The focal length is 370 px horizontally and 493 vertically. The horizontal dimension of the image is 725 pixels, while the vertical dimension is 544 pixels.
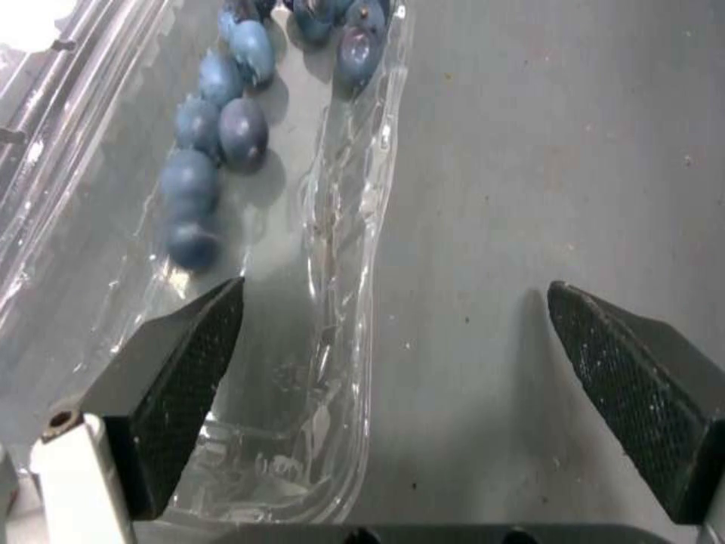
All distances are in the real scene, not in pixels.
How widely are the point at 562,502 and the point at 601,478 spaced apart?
1.3 centimetres

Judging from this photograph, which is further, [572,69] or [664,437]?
[572,69]

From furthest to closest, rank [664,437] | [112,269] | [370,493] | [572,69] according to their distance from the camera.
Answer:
[572,69], [112,269], [370,493], [664,437]

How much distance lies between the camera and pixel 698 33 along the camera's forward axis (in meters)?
0.180

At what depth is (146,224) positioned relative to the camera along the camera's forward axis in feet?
0.455

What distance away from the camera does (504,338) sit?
0.118m

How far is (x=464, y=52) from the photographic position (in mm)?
176

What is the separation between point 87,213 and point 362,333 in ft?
0.368

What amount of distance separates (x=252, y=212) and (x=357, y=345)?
57mm

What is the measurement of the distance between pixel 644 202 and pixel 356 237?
111 mm

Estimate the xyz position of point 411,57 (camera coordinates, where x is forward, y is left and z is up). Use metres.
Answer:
(0.175, -0.023, 0.079)

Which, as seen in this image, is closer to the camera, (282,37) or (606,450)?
(606,450)

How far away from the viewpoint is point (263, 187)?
0.471 feet

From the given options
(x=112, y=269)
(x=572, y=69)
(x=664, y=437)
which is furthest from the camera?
(x=572, y=69)

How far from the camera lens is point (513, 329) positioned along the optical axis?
11.9cm

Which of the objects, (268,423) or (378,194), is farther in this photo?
(378,194)

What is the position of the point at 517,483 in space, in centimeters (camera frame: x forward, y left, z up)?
(10.2, -4.3, -4.3)

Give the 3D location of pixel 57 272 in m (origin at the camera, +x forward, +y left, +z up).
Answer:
(0.130, 0.110, 0.001)

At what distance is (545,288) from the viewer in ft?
0.410

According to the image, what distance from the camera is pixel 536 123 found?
6.15 inches

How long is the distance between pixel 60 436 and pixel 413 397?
83mm

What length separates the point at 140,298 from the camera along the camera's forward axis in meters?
0.128

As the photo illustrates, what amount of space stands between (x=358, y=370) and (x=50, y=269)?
11.5 cm
